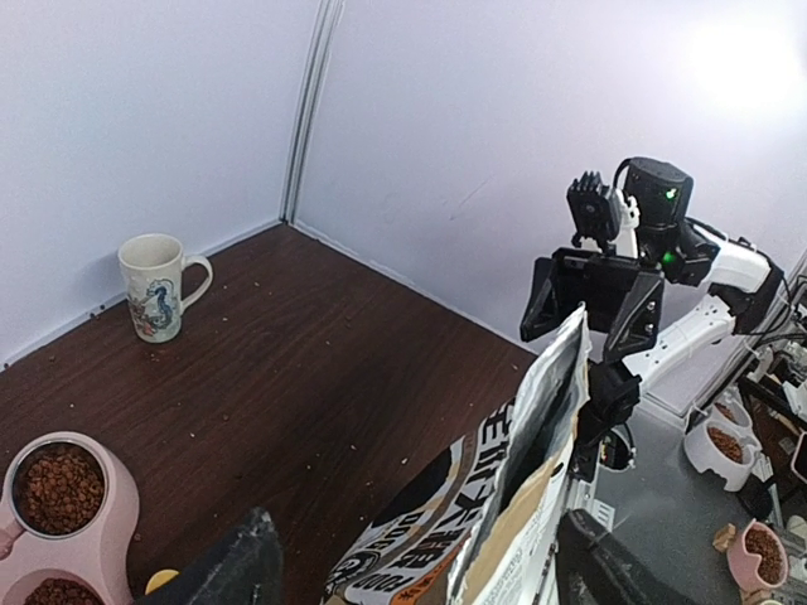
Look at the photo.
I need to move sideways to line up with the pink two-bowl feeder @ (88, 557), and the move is 30.1 centimetres to the left.
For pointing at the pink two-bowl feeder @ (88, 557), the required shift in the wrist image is down.
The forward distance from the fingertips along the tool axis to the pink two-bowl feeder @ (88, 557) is 8.5 centimetres.
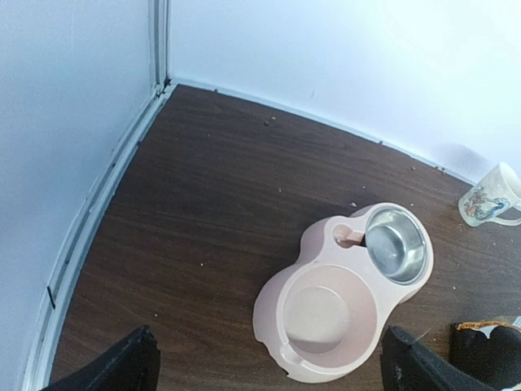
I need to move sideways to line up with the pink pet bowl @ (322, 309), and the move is 6.8 centimetres to the right.
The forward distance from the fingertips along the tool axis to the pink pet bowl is 18.6 centimetres.
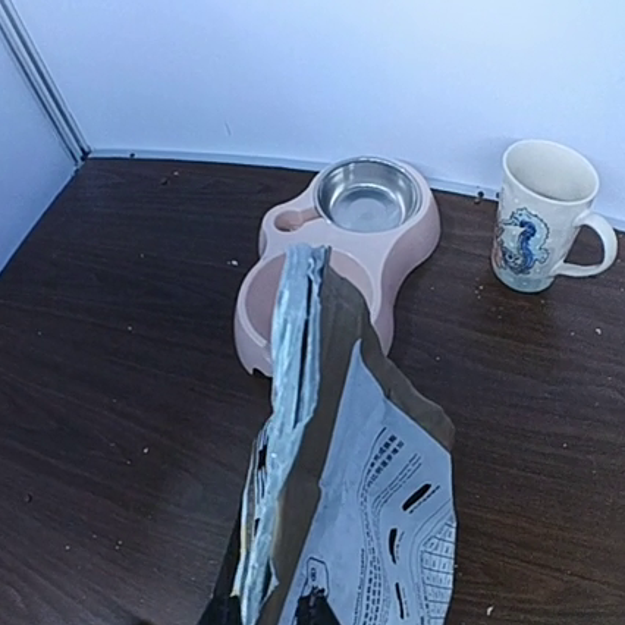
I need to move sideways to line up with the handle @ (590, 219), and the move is 28.5 centimetres to the right.
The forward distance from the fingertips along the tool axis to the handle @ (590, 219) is 31.1 centimetres.
